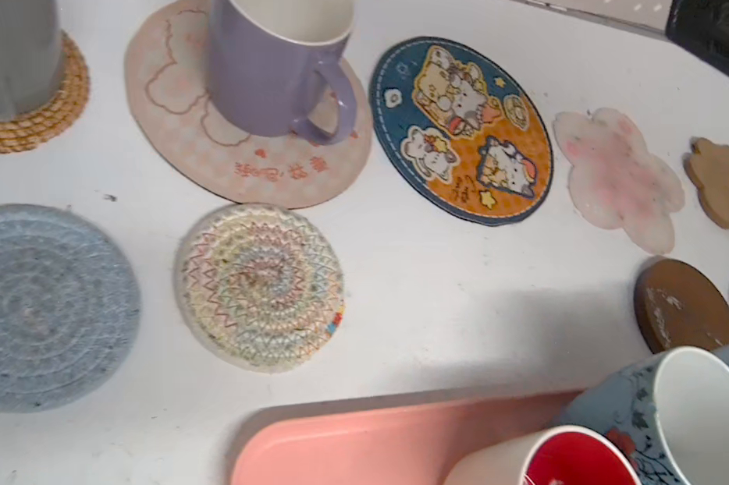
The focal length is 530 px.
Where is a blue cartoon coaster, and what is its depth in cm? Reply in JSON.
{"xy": [460, 127], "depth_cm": 45.1}
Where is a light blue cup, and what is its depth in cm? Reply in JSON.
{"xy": [709, 461], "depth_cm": 29.8}
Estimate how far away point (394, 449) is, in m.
0.32
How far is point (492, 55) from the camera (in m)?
0.51
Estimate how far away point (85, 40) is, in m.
0.35
